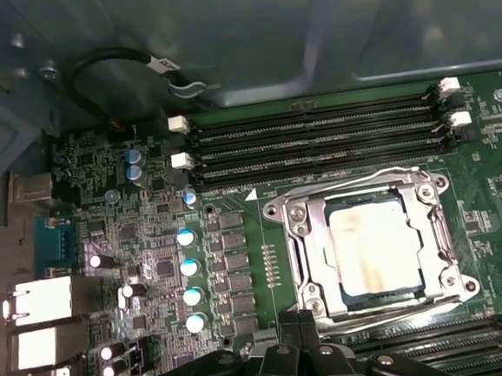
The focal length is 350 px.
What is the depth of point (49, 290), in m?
0.142
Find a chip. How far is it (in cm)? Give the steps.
Position in the image: (232, 220)
Edges: (219, 222), (242, 219)
Apparent size = sqrt((242 - 219)**2 + (222 - 219)**2) = 23 px
Real size ~ 1.1 cm
Depth = focal length * real size / apparent size = 350 * 1.1 / 23 = 16.7 cm
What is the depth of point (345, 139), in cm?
19.1
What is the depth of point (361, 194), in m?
0.181
